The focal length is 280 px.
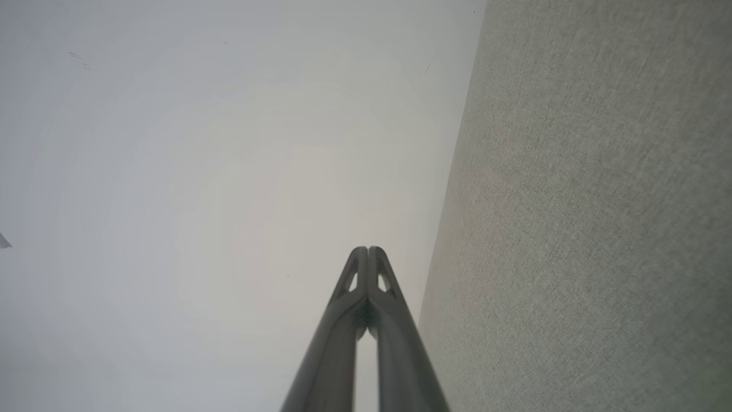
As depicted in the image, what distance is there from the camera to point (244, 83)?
19.02 inches

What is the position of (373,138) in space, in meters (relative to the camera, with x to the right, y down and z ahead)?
(0.016, -0.127, 0.537)

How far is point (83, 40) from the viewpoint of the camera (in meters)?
0.422

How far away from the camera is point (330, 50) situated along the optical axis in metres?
0.476

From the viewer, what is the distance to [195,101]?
0.483 meters

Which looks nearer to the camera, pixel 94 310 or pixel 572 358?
pixel 572 358

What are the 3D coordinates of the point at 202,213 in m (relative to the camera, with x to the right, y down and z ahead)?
(-0.326, 0.015, 0.566)

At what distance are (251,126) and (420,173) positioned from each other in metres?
0.328

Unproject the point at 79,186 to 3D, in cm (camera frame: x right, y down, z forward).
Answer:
(-54.0, -3.6, 51.5)

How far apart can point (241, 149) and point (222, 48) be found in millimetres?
166

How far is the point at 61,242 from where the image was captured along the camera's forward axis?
21.68 inches

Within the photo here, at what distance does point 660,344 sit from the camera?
115mm

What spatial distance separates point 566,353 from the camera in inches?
6.62

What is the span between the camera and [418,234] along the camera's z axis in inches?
24.33

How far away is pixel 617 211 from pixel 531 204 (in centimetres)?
6.5

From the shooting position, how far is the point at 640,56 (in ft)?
0.403

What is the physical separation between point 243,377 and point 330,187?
0.611 metres

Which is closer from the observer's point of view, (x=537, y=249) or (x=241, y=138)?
(x=537, y=249)

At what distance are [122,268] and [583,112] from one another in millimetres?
800

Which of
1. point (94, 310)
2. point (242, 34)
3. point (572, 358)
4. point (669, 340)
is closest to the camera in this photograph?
point (669, 340)

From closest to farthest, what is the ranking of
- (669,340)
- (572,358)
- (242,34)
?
1. (669,340)
2. (572,358)
3. (242,34)

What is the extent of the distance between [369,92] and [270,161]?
0.223m

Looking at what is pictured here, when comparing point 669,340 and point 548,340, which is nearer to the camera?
point 669,340
